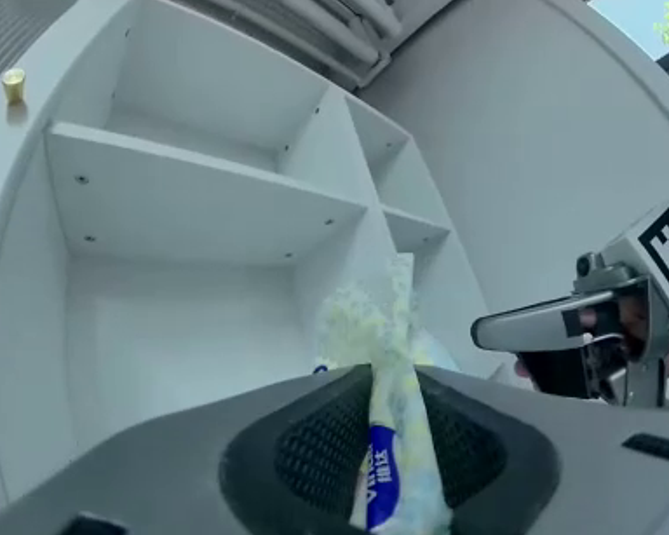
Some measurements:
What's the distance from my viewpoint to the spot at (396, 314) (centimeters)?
approx. 12 centimeters
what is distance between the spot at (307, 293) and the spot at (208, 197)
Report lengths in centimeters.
approx. 27 centimeters
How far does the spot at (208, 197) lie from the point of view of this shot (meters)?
approx. 0.29 meters
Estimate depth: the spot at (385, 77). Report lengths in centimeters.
approx. 121 centimeters
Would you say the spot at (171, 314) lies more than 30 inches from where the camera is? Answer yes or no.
no
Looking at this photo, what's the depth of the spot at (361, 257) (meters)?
approx. 0.41 meters
